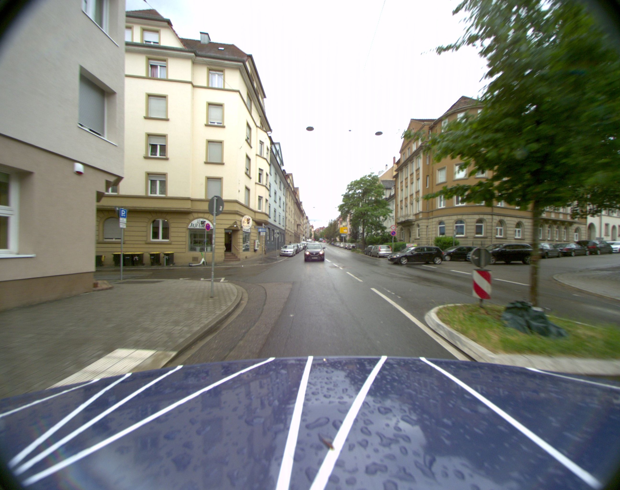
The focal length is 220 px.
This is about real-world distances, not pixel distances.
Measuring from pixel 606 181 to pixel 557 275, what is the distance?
14388 millimetres

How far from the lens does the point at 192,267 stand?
1685 centimetres

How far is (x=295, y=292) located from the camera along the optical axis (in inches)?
304

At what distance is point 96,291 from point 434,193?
3250 cm

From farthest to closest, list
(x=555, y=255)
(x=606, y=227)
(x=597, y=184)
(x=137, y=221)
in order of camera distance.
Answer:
1. (x=606, y=227)
2. (x=555, y=255)
3. (x=137, y=221)
4. (x=597, y=184)

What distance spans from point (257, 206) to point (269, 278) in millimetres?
14930

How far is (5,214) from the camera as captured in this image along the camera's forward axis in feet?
16.6

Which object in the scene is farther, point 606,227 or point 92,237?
point 606,227

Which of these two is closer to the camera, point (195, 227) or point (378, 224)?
point (195, 227)

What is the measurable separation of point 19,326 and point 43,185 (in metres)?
3.41

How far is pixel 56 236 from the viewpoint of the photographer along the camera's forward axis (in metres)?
5.73

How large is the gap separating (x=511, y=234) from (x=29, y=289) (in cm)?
3744

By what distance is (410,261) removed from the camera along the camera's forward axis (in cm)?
1683

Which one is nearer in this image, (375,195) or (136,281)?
(136,281)

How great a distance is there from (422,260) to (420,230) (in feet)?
49.8

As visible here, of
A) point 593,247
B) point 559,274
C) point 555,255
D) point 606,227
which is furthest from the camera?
point 606,227

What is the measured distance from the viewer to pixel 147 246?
1770 cm

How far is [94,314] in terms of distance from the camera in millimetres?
5045

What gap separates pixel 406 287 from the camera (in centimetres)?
853

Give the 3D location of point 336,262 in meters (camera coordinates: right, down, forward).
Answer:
(2.22, 1.29, 19.27)

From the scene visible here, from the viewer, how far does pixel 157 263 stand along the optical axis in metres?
17.3

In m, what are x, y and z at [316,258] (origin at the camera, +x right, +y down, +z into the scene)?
(0.49, 0.98, 19.72)

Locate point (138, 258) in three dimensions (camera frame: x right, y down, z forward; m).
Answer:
(-13.47, 0.83, 16.97)
